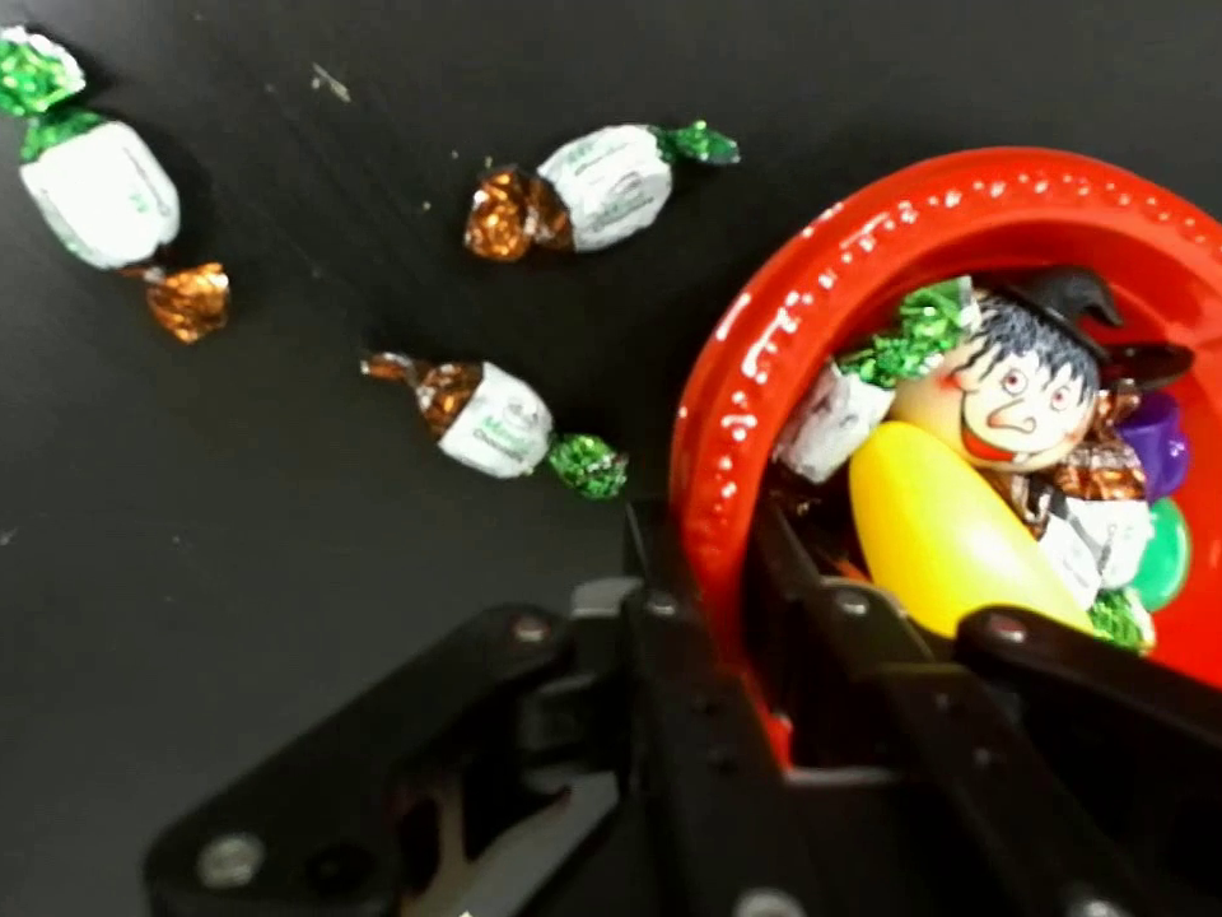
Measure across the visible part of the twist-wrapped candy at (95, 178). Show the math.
Physical span: about 2.2 cm
Edge pixels: (43, 215), (144, 144)
Span in the image = sqrt((144 - 43)^2 + (215 - 144)^2) = 123 px
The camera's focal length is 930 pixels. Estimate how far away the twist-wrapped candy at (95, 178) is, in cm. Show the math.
Distance = focal length * physical span / span in the image = 930 * 2.2 / 123 = 16.6 cm
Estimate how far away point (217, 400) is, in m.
0.198
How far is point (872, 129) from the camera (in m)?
0.201
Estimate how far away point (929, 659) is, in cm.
11.2
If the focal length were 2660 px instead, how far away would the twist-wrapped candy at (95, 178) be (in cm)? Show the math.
Distance = focal length * physical span / span in the image = 2660 * 2.2 / 123 = 47.6 cm
